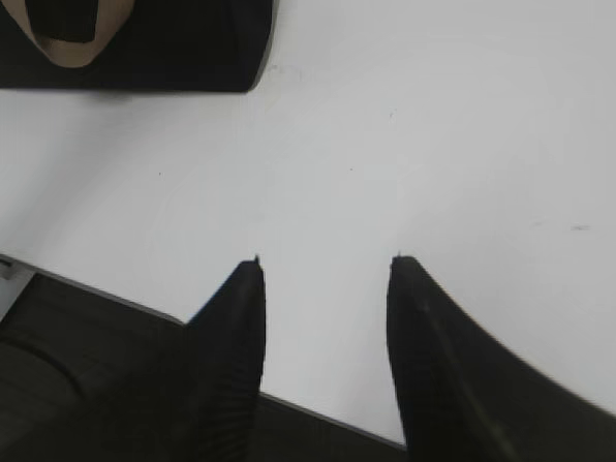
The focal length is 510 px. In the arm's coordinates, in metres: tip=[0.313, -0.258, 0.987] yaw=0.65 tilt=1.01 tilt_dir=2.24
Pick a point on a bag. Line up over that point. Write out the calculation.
Bag: pixel (84, 27)
Where the gripper would land: (333, 433)
Gap right in the image ≈ -0.184 m
Gap up in the image ≈ 0.282 m
Image right, in the arm's axes = (cos(yaw), sin(yaw)) = (cos(0.65), sin(0.65)) = (0.796, 0.605)
Image up, in the arm's axes = (-sin(yaw), cos(yaw)) = (-0.605, 0.796)
Move = gap right · image right + gap up · image up = -0.184 · (0.796, 0.605) + 0.282 · (-0.605, 0.796) = (-0.317, 0.113) m
New position = tip + move = (0.313, -0.258) + (-0.317, 0.113) = (-0.004, -0.145) m
Distance to move = √((-0.317)² + 0.113²) = 0.337 m
Lined up before moving (within 0.02 m)? 0.337 ≥ 0.02, so no
